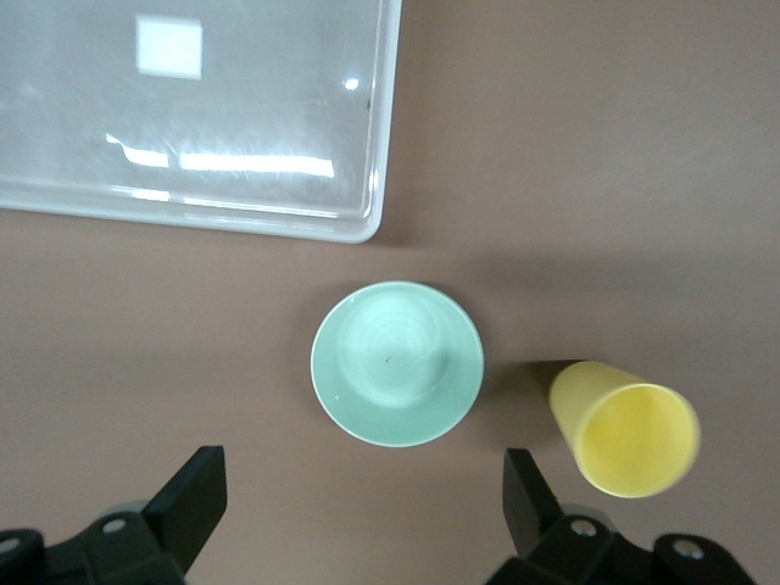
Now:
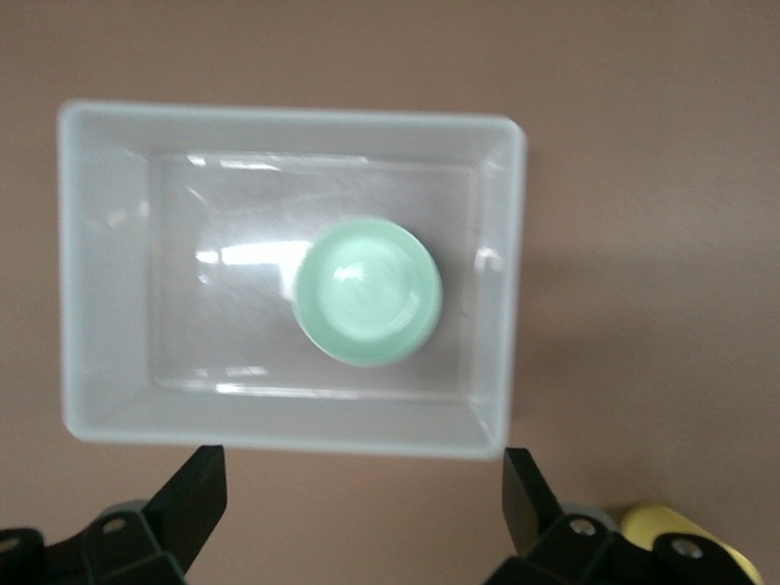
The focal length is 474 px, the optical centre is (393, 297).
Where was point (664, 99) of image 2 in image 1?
out of view
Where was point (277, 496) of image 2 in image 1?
[135, 327]
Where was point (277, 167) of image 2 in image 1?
out of view
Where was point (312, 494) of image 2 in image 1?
[177, 326]
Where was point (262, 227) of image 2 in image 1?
out of view
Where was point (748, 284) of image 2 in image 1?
[733, 87]
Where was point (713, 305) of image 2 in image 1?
[685, 113]
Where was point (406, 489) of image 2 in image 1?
[291, 326]
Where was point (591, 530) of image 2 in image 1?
on the gripper
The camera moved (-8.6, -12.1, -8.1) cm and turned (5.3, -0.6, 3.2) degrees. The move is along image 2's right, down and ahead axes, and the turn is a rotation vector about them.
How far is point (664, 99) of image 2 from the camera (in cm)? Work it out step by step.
Same point in image 1: out of view, so can't triangulate
Depth ≈ 41.6 cm
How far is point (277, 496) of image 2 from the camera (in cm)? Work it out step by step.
Same point in image 1: (135, 327)
Lens distortion: small
With the camera's turn undone = (135, 327) rotated by (-5.3, 0.6, -3.2) degrees = (142, 385)
Disparity in x = 142 − 277 = -135 px
Pixels from centre = 142 − 393 = -251 px
Depth = (focal length × move right − pixels from centre × move ahead) ÷ disparity = (474 × (-8.6) − (-251) × (-8.1)) ÷ (-135) = (-4076.4 − 2033.1) ÷ (-135) = -6109.5 ÷ (-135) = 45.3 cm
